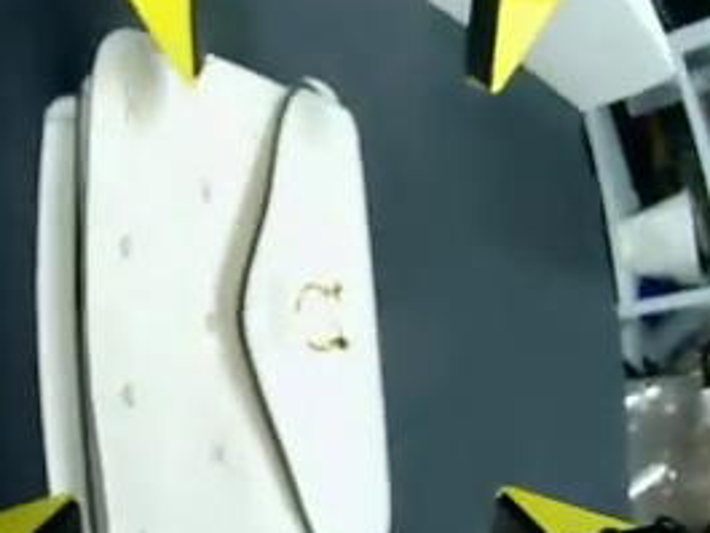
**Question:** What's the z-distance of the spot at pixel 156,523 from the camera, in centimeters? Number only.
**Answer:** 15.2

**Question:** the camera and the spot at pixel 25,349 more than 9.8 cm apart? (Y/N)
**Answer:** Y

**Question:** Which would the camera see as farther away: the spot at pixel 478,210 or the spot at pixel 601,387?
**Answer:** spot at pixel 601,387

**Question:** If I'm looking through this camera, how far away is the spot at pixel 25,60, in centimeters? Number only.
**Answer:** 20.5

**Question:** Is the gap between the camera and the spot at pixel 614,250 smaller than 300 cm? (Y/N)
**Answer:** Y

